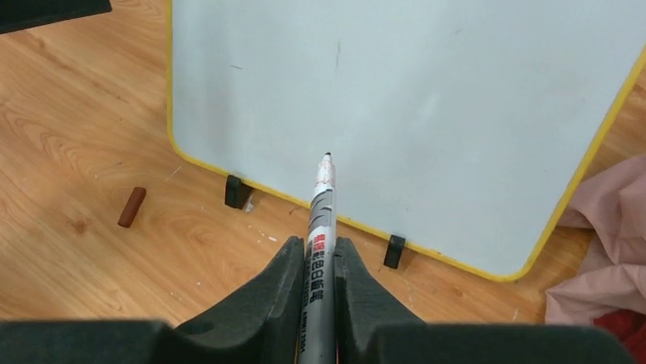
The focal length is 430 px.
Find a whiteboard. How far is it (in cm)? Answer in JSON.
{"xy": [432, 63], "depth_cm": 30.0}
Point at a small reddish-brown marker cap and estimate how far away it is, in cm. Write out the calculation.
Location: (134, 203)
Edge pixels: (122, 226), (142, 187)
Apparent size = √((142 - 122)² + (226 - 187)²) = 44 px
Actual size ≈ 4.3 cm
Depth = focal length × actual size / apparent size = 430 × 4.3 / 44 = 42.0 cm
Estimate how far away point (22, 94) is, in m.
0.506
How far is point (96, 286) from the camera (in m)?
0.403
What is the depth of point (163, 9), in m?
0.551
